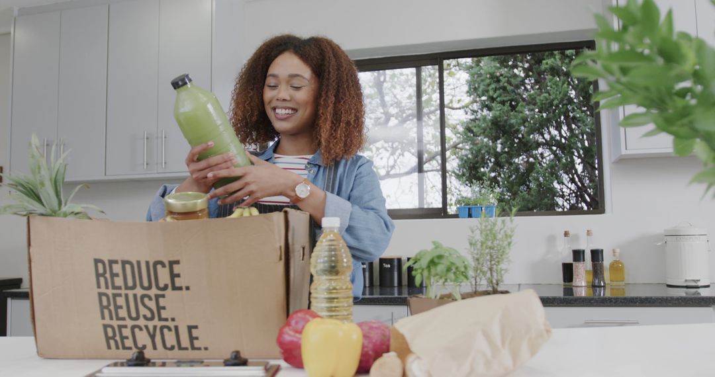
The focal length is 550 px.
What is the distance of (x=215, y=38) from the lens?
309 centimetres

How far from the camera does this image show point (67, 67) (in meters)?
3.29

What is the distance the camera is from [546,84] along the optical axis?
3.19 metres

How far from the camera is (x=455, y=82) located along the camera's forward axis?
3275 millimetres

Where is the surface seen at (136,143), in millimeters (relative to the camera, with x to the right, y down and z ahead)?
(-1253, -257, 3146)

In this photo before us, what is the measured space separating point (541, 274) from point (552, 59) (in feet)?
4.05

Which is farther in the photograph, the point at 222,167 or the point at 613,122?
the point at 613,122

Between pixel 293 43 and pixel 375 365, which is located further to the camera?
pixel 293 43

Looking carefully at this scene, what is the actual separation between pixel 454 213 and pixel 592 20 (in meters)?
1.25

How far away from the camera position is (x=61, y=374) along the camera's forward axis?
759 mm

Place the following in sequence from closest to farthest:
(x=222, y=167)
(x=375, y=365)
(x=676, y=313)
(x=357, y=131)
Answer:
1. (x=375, y=365)
2. (x=222, y=167)
3. (x=357, y=131)
4. (x=676, y=313)

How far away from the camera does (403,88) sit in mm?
3322

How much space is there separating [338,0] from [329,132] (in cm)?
215

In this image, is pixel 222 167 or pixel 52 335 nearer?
pixel 52 335

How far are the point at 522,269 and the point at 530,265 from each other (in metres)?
0.05

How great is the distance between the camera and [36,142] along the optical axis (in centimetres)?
81

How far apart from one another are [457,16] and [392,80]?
1.71 ft

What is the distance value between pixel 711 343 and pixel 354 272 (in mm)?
724

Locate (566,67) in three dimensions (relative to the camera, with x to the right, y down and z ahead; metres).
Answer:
(1.19, -0.69, 3.16)

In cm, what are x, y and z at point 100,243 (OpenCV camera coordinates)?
(-38, 8, 82)

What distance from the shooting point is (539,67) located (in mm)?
3207

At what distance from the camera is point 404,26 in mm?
3186

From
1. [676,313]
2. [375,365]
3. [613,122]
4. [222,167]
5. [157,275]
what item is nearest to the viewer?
[375,365]
